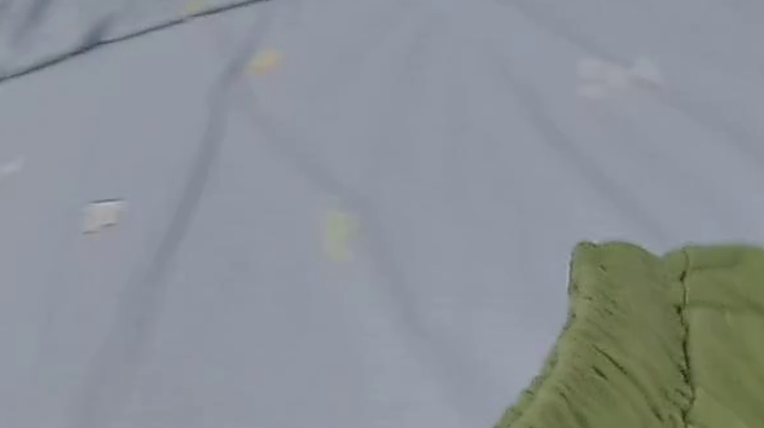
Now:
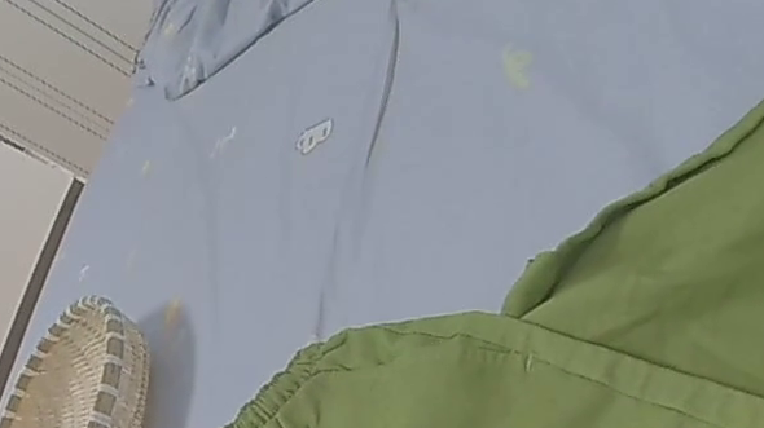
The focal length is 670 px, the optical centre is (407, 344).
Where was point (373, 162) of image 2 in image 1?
[161, 279]
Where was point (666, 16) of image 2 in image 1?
[509, 232]
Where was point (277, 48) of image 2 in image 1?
[87, 78]
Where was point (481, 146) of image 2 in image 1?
[281, 313]
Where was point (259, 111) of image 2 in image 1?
[50, 151]
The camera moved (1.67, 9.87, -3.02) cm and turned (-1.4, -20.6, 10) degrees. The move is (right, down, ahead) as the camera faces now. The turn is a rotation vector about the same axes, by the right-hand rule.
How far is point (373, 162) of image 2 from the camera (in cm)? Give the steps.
In image 1: (161, 279)
Lens distortion: too large to triangulate
Estimated depth ≈ 50.0 cm
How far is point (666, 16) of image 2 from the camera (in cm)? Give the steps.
In image 1: (509, 232)
Lens distortion: too large to triangulate
Estimated depth ≈ 34.3 cm
